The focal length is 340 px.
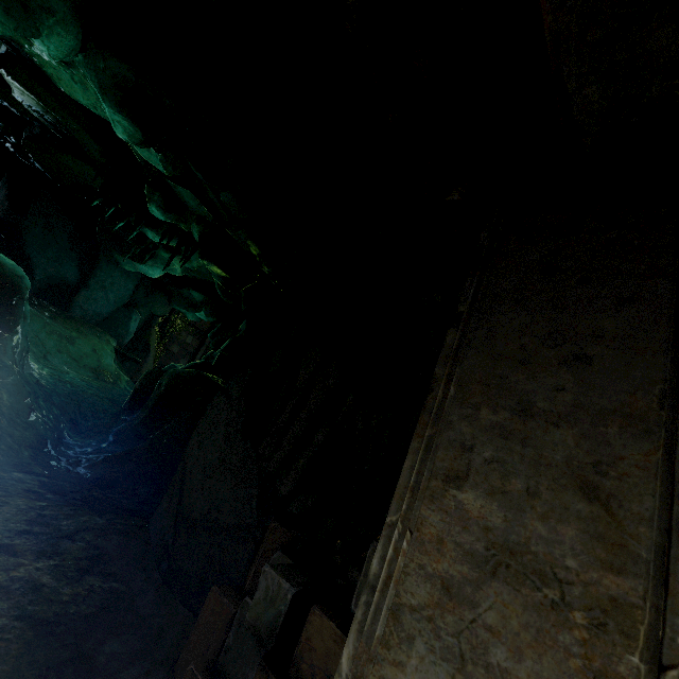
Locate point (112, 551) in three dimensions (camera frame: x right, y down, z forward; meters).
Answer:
(-2.79, 2.61, 4.19)

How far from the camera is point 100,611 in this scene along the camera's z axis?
3.18 meters

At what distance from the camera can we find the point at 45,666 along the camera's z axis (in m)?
2.43

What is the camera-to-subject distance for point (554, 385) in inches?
35.4

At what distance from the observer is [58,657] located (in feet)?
8.35

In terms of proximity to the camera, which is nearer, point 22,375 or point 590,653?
point 590,653

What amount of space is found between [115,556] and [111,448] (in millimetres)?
6286

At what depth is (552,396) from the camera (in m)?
0.89

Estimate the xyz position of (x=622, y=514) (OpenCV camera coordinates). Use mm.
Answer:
(585, 361, 703)

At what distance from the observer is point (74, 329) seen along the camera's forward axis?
19.1m

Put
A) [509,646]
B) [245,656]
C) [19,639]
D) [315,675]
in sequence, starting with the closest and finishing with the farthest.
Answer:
[509,646] → [315,675] → [245,656] → [19,639]

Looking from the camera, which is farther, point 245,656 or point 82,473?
point 82,473

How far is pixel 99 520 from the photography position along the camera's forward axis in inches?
186

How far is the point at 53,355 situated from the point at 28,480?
43.3ft

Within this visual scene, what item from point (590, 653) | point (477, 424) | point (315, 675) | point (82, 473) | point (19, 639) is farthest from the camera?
point (82, 473)

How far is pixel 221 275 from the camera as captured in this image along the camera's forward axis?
15289 millimetres

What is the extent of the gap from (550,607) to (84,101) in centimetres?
1356

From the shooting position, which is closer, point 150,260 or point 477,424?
point 477,424

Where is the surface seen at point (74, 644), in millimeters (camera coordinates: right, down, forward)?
(-2114, 2436, 2711)

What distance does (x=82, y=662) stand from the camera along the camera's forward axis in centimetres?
258

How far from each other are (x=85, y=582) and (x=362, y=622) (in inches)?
156

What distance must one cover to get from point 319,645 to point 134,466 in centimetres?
748

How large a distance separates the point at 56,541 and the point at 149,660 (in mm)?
2134
